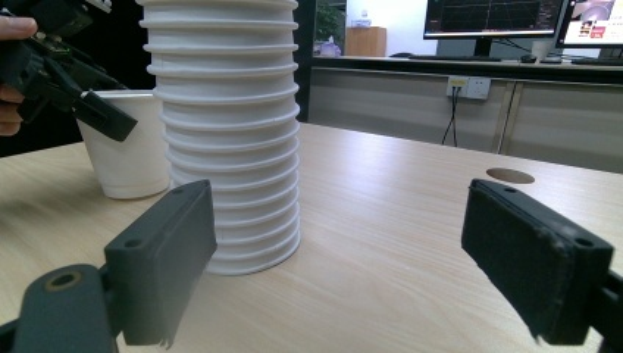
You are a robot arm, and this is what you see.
What's the camera depth reading for the cup at <128, 147>, in millimeters? Just the number.

283

Tell me the distance between the camera and point <253, 43>. Answer in millimeters. Just the number.

161

Could you check which is nearer to the camera, point <440, 153> or point <250, 225>?

point <250, 225>

How far into the scene is point <579, 150>, counting from the camera, in millimeters? Just the number.

1279

From the camera's point of view, is point <335, 99> or point <523, 77> farther away?

point <335, 99>

What depth does the camera see point <445, 31> at, in millimeters? Just the number.

1687

What's the spatial distance between point <253, 43> and the cup at <128, 147>, in millimeters? Just the number.

185

